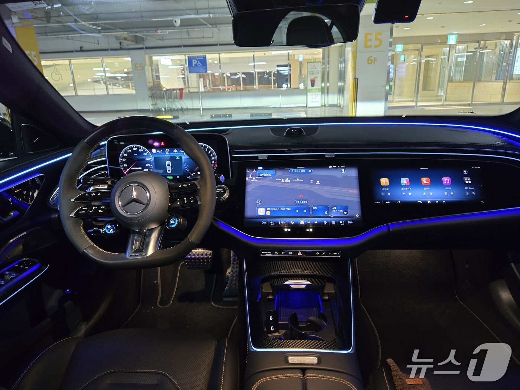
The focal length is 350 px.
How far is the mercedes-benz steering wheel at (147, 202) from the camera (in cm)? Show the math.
Edge pixels: (59, 192), (216, 192)
Real size ≈ 37.1 cm
Apparent size = 216 - 59 = 157 px
Distance from the camera = focal length · real size / apparent size = 350 · 37.1 / 157 = 82.7 cm
